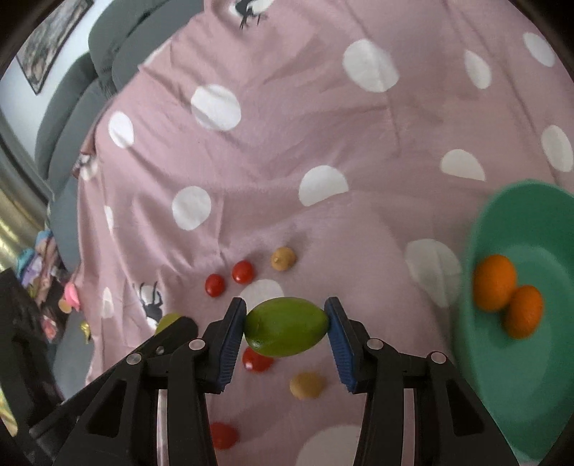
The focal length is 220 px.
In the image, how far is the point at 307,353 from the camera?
18.3 centimetres

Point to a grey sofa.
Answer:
[83, 79]

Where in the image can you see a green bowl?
(502, 394)

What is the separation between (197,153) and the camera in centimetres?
27.9

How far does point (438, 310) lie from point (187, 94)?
36.0 cm

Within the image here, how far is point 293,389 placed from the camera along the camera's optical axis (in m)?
0.149

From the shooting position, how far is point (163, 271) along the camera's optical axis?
29.6 cm

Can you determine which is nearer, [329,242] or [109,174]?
[329,242]

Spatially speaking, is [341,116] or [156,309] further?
[156,309]

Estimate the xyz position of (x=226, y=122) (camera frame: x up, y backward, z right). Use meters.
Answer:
(0.156, -0.244, -0.077)

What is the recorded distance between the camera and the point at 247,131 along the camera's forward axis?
251 millimetres

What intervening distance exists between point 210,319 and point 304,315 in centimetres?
19.6

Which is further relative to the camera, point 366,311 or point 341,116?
point 341,116

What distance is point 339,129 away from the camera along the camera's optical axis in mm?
244

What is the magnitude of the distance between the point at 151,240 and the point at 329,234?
0.887 ft

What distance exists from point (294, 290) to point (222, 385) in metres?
0.171

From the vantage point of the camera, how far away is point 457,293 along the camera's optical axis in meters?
0.145

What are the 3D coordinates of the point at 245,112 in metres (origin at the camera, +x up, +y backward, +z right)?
(0.163, -0.234, -0.050)

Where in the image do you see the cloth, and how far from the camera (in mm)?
(287, 143), 262 mm

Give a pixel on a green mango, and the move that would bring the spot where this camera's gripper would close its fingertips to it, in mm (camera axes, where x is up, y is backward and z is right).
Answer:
(287, 326), offset (-2, 30, -1)

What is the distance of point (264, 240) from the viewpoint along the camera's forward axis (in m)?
0.264
